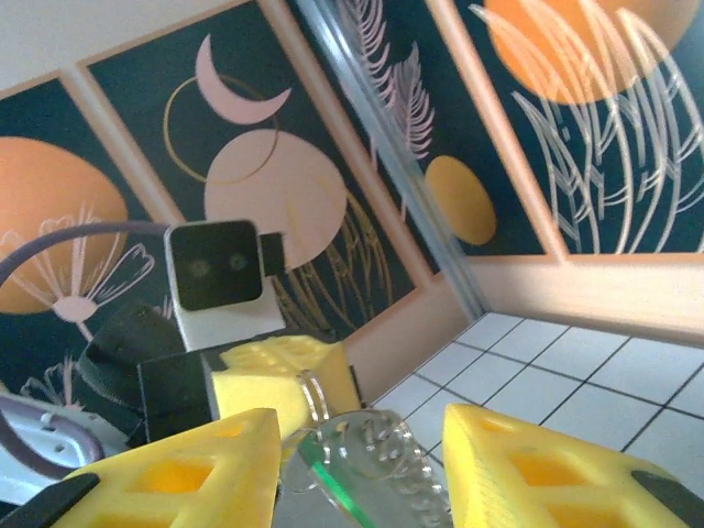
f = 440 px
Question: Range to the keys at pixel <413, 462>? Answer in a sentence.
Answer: By my estimate, the keys at pixel <413, 462> are 0.131 metres from the camera.

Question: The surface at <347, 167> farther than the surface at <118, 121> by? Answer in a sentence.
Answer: Depth-wise, the surface at <347, 167> exceeds the surface at <118, 121> by 0.139 metres.

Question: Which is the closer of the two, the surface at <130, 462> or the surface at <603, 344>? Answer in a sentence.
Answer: Measured from the camera, the closer of the surface at <130, 462> and the surface at <603, 344> is the surface at <130, 462>.

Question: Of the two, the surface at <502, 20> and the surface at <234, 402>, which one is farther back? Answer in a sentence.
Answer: Of the surface at <502, 20> and the surface at <234, 402>, the camera is farther from the surface at <502, 20>.

